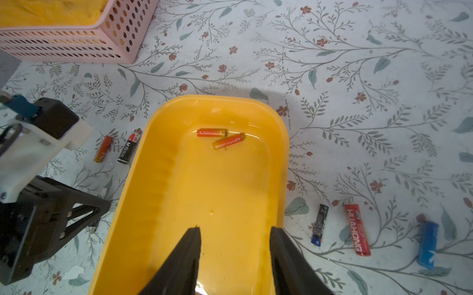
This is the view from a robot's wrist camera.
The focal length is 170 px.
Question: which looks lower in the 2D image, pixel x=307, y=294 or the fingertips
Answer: Pixel x=307, y=294.

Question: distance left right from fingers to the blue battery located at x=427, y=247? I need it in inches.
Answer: Right by 7.6 inches.

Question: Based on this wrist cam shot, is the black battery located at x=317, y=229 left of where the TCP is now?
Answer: No.

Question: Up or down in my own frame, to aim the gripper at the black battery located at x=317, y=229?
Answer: Down.

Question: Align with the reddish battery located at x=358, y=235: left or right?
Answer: Right.

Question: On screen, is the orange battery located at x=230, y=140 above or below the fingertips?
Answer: Above.

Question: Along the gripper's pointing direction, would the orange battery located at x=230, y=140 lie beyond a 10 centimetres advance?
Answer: Yes.

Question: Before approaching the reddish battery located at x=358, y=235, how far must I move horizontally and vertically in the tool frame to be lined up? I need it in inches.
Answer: Right by 5.1 inches, then down by 2.8 inches.

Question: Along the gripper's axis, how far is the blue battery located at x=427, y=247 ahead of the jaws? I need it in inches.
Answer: About 1.7 inches.

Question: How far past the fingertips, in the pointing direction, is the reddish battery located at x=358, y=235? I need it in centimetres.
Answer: About 5.5 centimetres.

